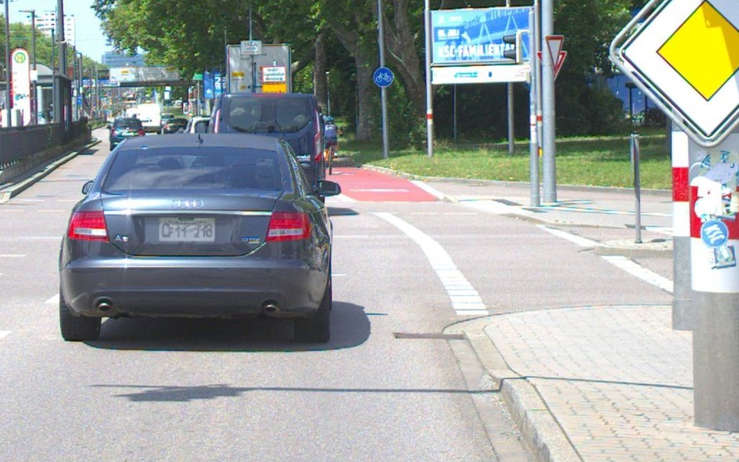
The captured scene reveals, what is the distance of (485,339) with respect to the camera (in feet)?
58.2

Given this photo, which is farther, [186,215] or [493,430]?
[186,215]

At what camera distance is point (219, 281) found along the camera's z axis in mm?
15603

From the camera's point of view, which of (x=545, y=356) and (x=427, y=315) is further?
(x=427, y=315)

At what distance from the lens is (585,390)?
537 inches

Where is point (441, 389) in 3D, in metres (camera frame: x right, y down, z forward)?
(0.41, 0.91, 14.39)

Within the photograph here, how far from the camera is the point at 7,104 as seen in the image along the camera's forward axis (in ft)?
195

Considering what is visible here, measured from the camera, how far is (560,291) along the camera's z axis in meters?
22.1

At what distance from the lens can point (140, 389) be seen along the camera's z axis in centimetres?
1415

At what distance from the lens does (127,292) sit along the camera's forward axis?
15632 millimetres

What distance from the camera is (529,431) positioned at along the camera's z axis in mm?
12632

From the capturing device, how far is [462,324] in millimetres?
18860

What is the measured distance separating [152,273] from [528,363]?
2464 millimetres

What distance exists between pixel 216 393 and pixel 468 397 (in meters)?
1.43

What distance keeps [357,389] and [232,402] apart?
0.95 metres

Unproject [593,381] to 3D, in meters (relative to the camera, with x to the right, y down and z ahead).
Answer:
(1.28, 0.86, 14.37)

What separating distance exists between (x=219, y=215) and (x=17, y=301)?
5.51 metres

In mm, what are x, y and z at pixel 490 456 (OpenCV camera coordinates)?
(553, 1027, 11484)

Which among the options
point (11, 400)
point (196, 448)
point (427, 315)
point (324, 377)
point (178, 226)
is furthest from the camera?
point (427, 315)

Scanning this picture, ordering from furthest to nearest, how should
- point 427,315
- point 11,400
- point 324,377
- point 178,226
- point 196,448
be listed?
1. point 427,315
2. point 178,226
3. point 324,377
4. point 11,400
5. point 196,448

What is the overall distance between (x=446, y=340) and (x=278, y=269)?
232 cm

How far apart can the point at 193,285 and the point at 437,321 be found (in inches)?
152

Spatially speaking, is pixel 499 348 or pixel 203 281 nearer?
pixel 203 281
